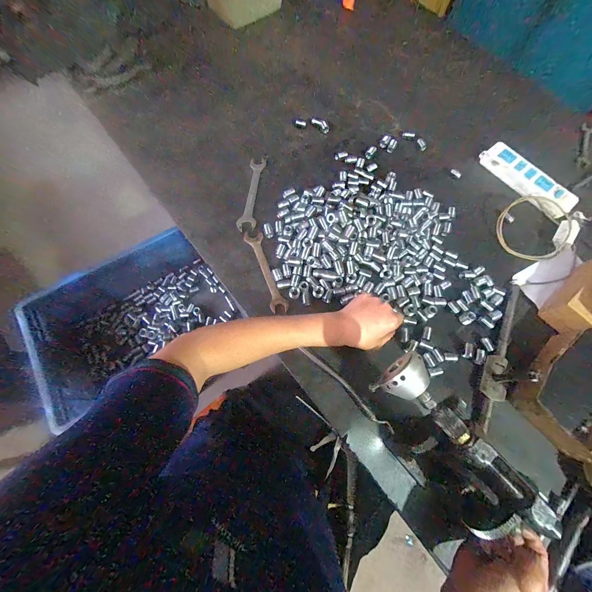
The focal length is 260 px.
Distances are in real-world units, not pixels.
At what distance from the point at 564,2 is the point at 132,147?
3.085ft

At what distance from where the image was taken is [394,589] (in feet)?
2.824

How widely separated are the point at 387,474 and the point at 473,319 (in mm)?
302

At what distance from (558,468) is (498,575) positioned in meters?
0.222

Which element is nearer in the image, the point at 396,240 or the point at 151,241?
the point at 396,240

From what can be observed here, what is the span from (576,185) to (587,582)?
75.8 cm

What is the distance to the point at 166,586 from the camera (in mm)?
265

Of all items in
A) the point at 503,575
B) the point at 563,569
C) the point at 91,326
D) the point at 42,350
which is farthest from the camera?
the point at 91,326

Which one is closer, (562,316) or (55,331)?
(562,316)

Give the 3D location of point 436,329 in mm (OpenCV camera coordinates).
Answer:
(251, 60, 459)

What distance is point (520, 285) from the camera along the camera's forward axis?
0.509 meters

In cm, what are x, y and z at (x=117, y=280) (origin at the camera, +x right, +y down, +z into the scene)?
(-44.3, -3.9, 63.9)

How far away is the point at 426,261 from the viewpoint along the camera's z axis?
0.504 metres

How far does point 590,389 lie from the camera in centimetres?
41.8

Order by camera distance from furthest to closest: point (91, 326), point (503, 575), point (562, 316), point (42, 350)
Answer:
point (91, 326) > point (42, 350) > point (562, 316) > point (503, 575)

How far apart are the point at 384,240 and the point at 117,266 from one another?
2.010 feet

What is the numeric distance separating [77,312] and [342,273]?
24.56 inches

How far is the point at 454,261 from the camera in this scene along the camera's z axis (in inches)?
19.96

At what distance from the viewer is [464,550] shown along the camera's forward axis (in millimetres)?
334

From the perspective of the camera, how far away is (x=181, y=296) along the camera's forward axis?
0.686 metres

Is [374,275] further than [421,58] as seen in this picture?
No

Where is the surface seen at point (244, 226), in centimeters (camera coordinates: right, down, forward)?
(-10.1, -13.7, 51.0)

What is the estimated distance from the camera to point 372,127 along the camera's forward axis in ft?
2.086
